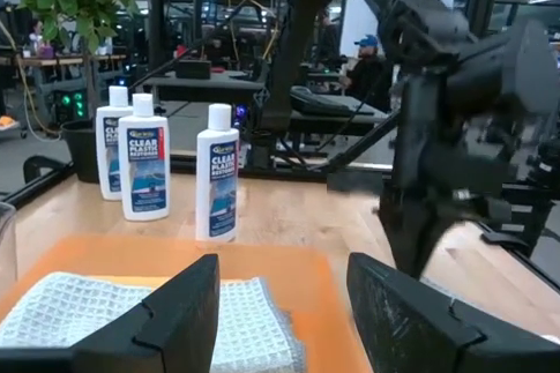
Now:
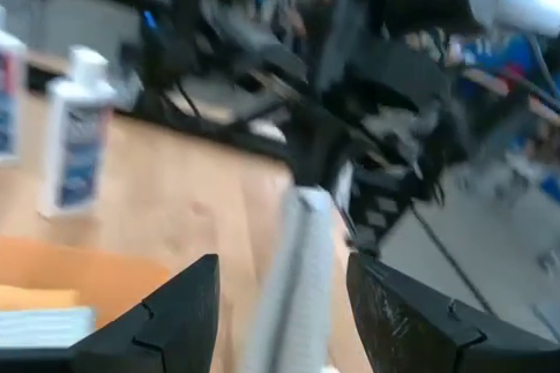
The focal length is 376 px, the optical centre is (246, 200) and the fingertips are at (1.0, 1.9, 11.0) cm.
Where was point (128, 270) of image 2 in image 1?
[289, 263]
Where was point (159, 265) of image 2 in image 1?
[321, 256]
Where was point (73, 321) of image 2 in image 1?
[250, 293]
